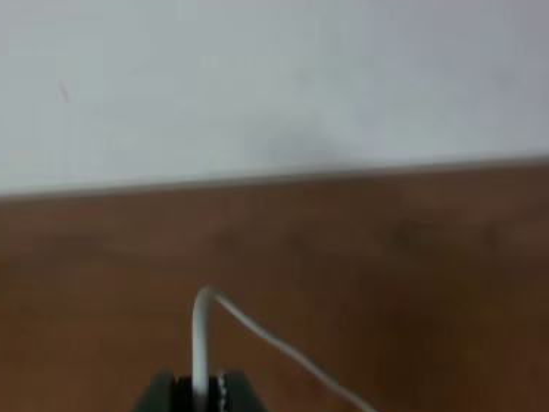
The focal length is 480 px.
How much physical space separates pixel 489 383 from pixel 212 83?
0.394 metres

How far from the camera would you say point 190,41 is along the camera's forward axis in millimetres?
484

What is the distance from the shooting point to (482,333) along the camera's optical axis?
476mm

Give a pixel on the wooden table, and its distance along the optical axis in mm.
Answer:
(462, 256), 530 mm

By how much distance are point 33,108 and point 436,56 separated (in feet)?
1.494

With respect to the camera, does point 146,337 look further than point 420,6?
Yes

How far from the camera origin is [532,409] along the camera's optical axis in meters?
0.428

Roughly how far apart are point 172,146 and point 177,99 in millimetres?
77

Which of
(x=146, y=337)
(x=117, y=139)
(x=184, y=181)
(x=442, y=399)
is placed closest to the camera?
(x=442, y=399)

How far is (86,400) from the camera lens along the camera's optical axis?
474 mm

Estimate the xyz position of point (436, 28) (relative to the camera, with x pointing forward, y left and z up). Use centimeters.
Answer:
(47.0, -14.5, 16.2)

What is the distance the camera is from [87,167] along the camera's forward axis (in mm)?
636

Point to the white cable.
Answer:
[233,315]

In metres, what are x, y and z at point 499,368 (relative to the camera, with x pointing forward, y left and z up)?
(0.453, -0.198, -0.146)

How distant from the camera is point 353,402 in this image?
1.465 feet

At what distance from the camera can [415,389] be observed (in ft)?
1.474

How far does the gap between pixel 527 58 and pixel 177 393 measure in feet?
1.678

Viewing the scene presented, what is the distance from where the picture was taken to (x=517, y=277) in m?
0.508

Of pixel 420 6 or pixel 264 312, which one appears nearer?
pixel 420 6
